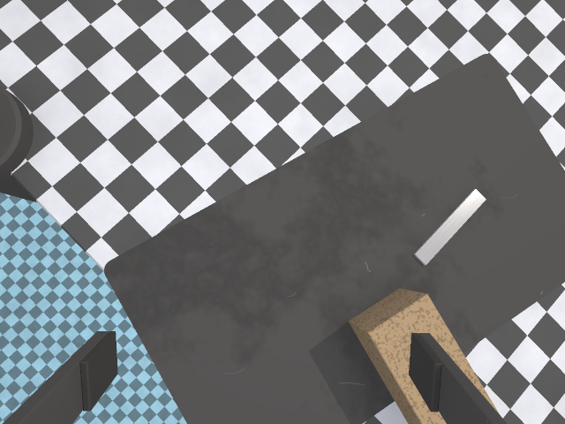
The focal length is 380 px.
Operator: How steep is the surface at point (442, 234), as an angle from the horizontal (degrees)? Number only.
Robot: 0
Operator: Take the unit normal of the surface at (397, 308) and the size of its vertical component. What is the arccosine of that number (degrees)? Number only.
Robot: 89
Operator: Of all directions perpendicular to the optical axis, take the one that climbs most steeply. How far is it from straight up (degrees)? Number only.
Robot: 81
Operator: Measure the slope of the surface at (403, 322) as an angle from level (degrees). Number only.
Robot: 0
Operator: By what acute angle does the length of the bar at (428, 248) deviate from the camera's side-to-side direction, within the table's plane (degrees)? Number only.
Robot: 45
